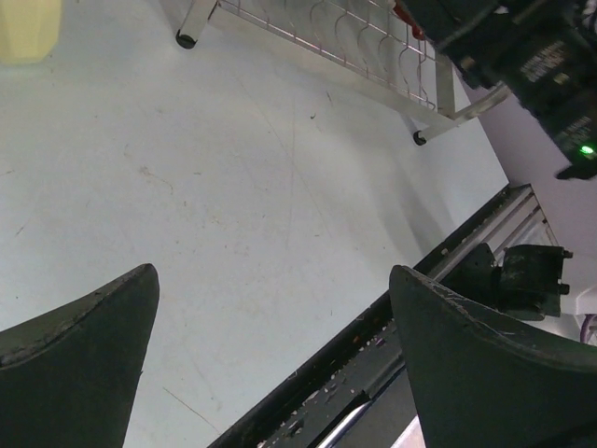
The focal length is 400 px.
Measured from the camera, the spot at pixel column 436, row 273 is 60.4 cm away.
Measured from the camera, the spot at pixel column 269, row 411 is 42.4 cm away.
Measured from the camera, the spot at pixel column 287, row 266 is 47.0 cm away.
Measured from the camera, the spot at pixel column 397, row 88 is 63.6 cm away.
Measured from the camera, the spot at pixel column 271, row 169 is 48.3 cm away.
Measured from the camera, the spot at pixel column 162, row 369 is 37.2 cm away.
